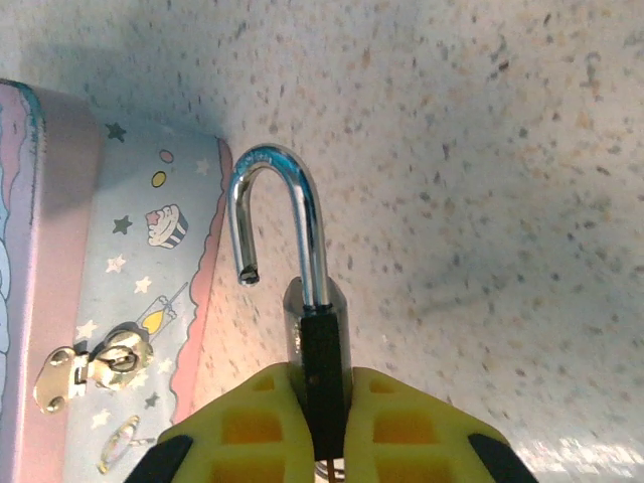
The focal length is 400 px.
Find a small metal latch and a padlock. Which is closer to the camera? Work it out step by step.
Small metal latch: pixel (124, 354), depth ≈ 13.6 cm
Padlock: pixel (316, 319), depth ≈ 7.6 cm
Comparison: 7.6 < 13.6
Answer: padlock
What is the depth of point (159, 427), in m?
0.166
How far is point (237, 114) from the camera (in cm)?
16.2
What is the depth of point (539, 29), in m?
0.108
